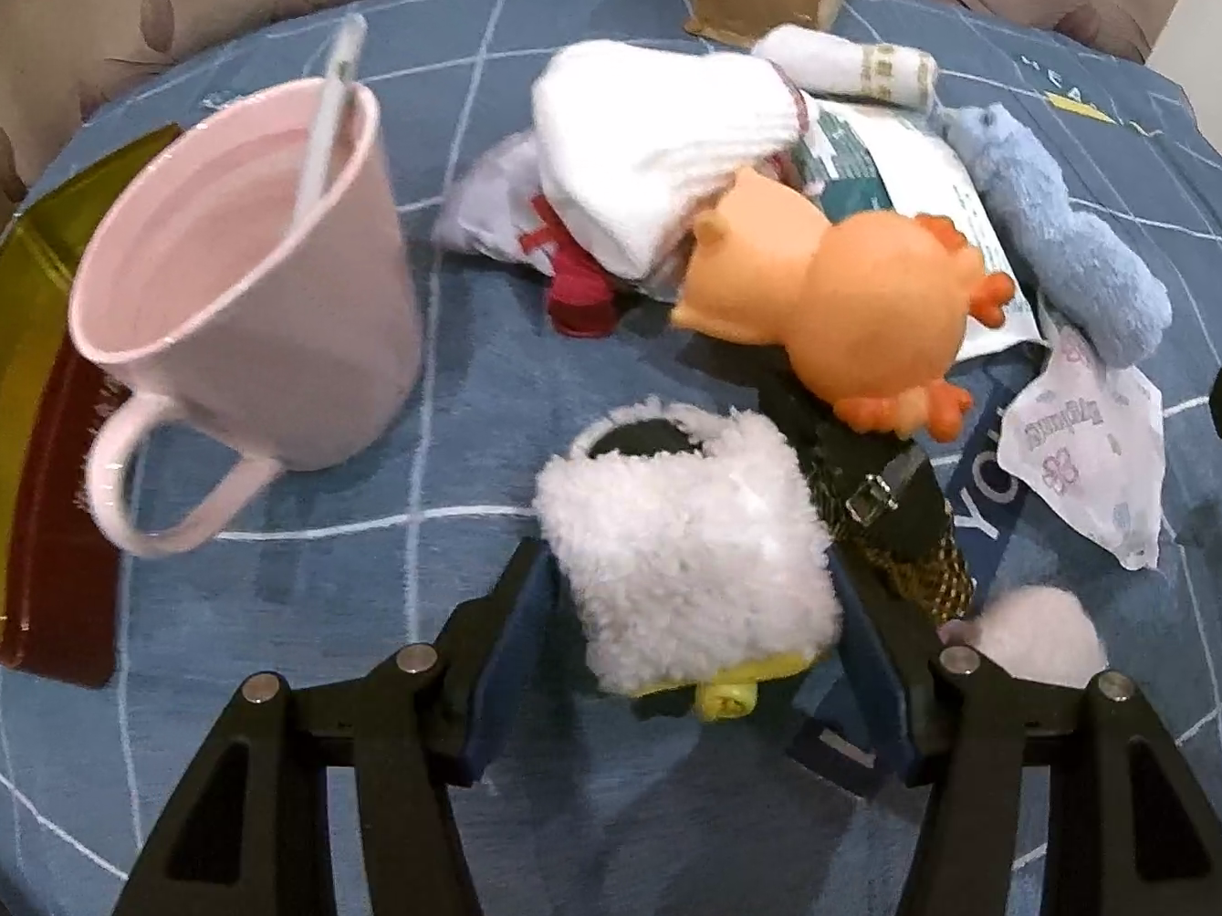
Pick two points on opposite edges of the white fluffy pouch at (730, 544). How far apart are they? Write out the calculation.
Actual size: about 5.2 cm
Endpoints: (572, 599), (818, 514)
Size in the image = sqrt((818 - 572)^2 + (599 - 514)^2) = 260 px
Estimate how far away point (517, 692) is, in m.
0.084
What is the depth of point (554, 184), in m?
0.134
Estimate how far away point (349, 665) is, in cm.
11.1
